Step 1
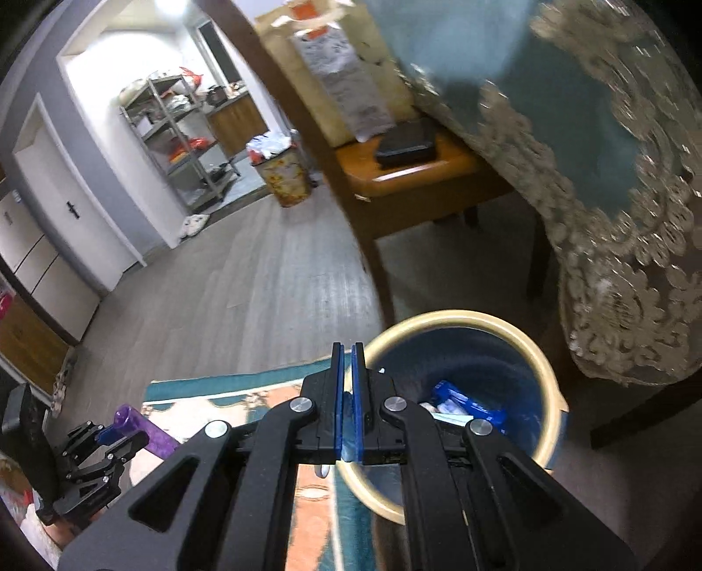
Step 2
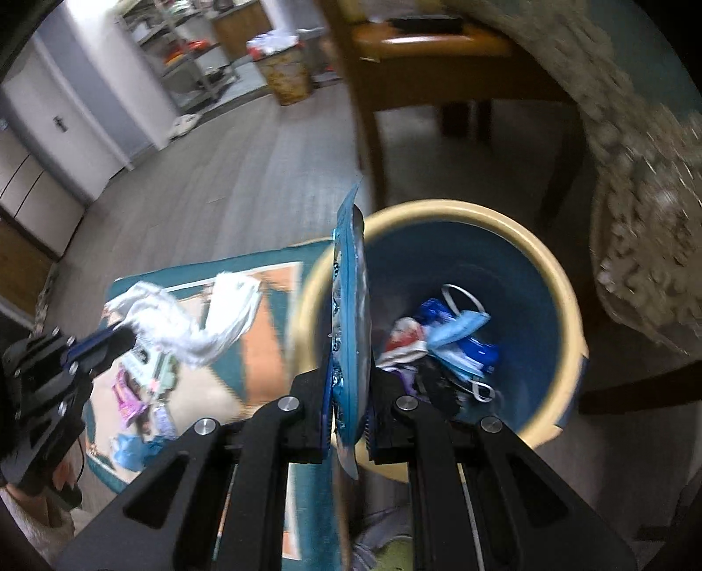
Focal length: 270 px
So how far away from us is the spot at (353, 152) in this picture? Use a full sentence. The spot at (353, 152) appears at a camera distance of 75.1 centimetres.
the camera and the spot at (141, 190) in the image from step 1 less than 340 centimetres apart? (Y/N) Y
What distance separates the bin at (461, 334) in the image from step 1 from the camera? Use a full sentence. The bin at (461, 334) in the image from step 1 appears at a camera distance of 33.2 centimetres.
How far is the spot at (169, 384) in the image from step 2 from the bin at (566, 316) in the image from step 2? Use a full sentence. The actual distance between the spot at (169, 384) in the image from step 2 and the bin at (566, 316) in the image from step 2 is close to 45.0 centimetres.
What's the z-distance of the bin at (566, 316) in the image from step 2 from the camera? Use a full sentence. The camera is separated from the bin at (566, 316) in the image from step 2 by 17.9 centimetres.
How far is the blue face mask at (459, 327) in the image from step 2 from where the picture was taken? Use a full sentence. From where the picture was taken, the blue face mask at (459, 327) in the image from step 2 is about 32.5 centimetres away.
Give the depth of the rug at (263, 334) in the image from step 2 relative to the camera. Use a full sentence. The rug at (263, 334) in the image from step 2 sits 28.0 centimetres from the camera.
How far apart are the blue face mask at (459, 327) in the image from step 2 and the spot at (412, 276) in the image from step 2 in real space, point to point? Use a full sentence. A straight line from the blue face mask at (459, 327) in the image from step 2 to the spot at (412, 276) in the image from step 2 would be 9.2 centimetres long.
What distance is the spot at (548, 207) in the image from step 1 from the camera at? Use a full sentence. The range from the camera to the spot at (548, 207) in the image from step 1 is 19.9 centimetres.
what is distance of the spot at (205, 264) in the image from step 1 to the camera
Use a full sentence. The distance between the lens and the spot at (205, 264) in the image from step 1 is 131.0 centimetres.
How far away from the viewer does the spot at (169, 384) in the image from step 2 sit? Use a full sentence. The estimated depth of the spot at (169, 384) in the image from step 2 from the camera is 28.1 centimetres.
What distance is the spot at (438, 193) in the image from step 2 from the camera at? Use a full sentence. From where the picture was taken, the spot at (438, 193) in the image from step 2 is about 60.5 centimetres away.
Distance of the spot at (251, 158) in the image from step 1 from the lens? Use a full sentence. The camera is separated from the spot at (251, 158) in the image from step 1 by 120.6 centimetres.
